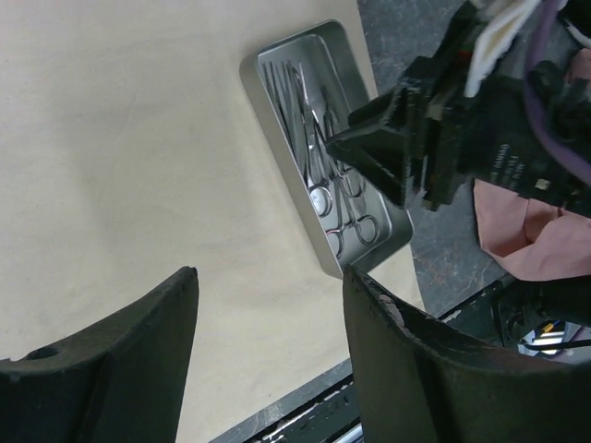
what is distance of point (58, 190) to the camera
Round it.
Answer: 0.24m
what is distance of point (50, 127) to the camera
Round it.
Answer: 0.24m
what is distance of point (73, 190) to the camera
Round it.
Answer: 0.25m
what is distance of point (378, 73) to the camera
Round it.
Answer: 0.37m
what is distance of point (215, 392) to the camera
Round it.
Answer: 0.31m
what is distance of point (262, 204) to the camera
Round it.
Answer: 0.32m
